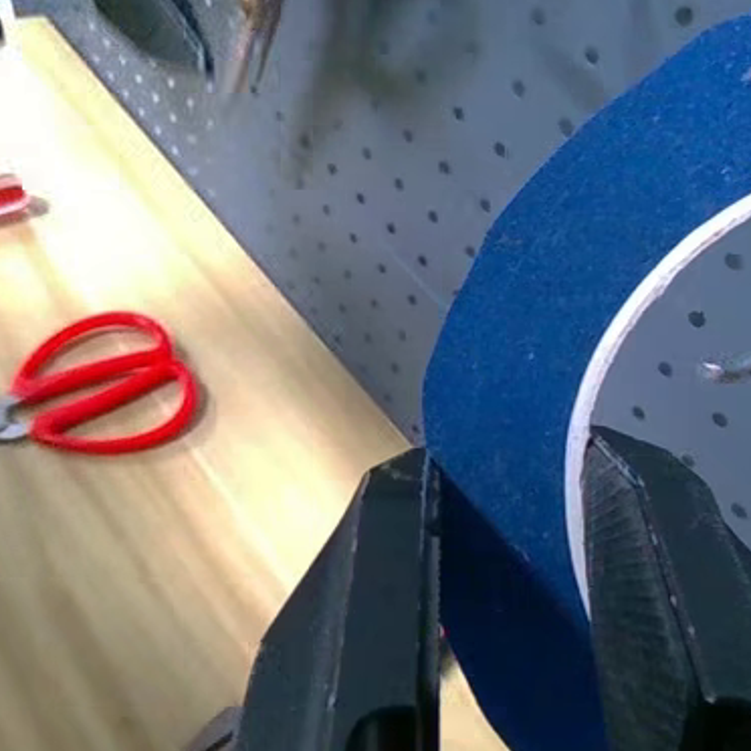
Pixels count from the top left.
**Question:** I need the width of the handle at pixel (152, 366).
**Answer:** 3.0 inches

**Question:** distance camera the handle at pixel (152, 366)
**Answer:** 16.9 inches

